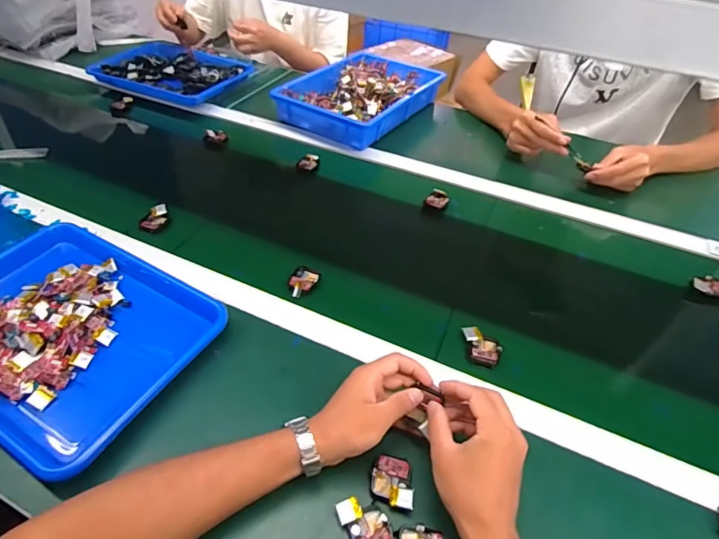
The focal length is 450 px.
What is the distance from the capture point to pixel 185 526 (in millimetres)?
363

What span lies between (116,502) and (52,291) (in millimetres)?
325

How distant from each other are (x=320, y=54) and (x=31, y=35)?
2.292ft

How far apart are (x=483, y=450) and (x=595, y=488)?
0.528 feet

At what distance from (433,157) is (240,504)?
0.767m

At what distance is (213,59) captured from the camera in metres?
1.132

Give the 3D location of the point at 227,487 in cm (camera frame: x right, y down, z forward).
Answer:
(-11.3, 18.5, 37.8)

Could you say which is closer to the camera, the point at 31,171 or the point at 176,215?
the point at 176,215

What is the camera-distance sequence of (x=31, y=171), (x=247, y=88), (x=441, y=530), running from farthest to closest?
(x=31, y=171) → (x=247, y=88) → (x=441, y=530)

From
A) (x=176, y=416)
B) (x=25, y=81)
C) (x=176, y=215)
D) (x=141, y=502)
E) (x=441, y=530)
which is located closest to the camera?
(x=141, y=502)

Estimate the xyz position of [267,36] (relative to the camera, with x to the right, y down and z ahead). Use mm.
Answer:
(-228, -567, 1100)

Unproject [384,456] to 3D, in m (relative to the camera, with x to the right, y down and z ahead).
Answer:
(0.024, 0.187, 0.457)

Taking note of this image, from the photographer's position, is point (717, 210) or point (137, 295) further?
point (717, 210)

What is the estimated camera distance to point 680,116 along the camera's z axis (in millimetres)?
1071

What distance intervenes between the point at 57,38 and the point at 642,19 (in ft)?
4.303

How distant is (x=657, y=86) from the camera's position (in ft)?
3.137

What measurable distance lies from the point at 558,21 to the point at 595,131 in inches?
34.25

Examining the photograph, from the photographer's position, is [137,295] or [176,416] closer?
[176,416]

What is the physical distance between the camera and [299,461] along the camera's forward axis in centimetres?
40.7

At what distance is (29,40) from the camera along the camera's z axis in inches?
41.81

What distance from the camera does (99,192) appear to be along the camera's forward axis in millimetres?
1593

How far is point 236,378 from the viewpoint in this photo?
1.645 ft

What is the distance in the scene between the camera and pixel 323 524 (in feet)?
1.369
